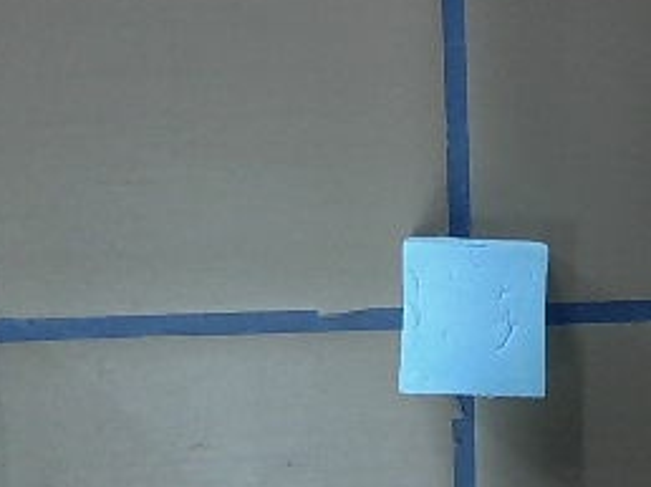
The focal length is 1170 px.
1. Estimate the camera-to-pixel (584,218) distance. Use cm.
about 51.3 cm
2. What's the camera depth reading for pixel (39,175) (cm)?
about 53.7 cm
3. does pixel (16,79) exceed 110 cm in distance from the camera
no
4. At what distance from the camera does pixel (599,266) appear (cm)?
about 51.3 cm
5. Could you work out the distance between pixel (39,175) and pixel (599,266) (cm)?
about 24.9 cm
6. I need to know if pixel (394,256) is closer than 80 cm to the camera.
yes
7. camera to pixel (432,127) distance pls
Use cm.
about 51.8 cm
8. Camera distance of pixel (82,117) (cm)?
about 53.4 cm
